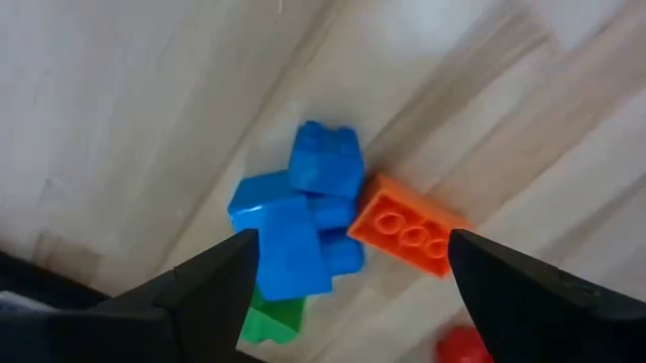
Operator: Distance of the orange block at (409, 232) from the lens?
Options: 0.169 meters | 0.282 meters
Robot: 0.169 meters
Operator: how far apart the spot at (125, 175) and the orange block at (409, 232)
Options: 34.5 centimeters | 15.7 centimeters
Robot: 15.7 centimeters
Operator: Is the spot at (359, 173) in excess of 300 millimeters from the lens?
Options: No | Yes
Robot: No
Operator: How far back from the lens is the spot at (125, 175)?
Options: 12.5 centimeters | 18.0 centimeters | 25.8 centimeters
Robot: 18.0 centimeters
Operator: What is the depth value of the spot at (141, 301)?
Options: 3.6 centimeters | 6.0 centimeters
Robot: 6.0 centimeters
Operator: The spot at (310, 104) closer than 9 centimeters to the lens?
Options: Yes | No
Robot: No
